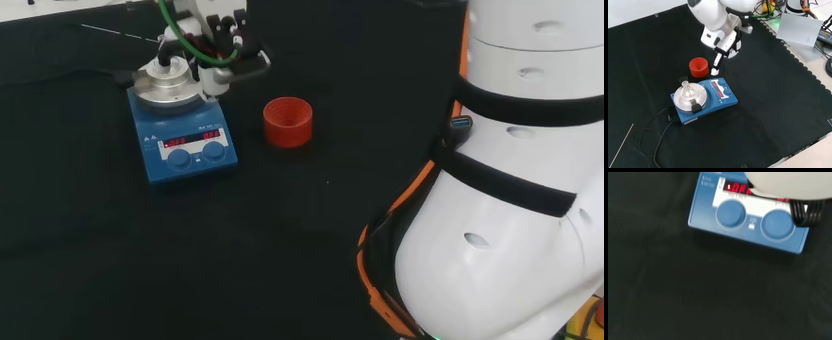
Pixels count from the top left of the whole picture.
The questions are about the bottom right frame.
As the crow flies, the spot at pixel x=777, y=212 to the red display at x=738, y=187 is 6 centimeters.
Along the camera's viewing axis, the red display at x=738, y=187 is 29 centimeters out.
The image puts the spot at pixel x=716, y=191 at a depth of 30 centimeters.
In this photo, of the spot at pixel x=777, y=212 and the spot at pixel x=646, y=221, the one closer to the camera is the spot at pixel x=777, y=212.
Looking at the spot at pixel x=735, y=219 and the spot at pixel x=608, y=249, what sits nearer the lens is the spot at pixel x=735, y=219.
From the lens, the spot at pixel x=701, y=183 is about 30 centimeters away.
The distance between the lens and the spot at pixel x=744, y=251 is 30 centimeters.
